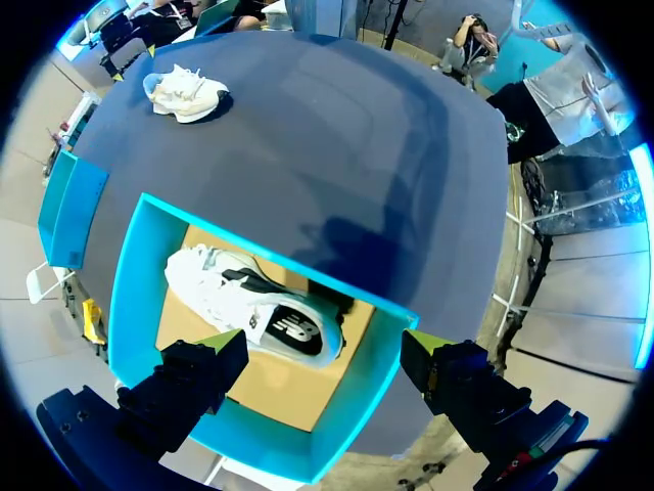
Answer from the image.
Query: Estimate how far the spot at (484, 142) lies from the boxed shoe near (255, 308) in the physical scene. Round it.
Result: 60 cm
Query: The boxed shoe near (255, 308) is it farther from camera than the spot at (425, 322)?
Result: no
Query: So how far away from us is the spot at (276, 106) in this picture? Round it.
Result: 37 cm
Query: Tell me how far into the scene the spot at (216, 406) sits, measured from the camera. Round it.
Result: 6 cm
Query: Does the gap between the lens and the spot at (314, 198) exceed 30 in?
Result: no
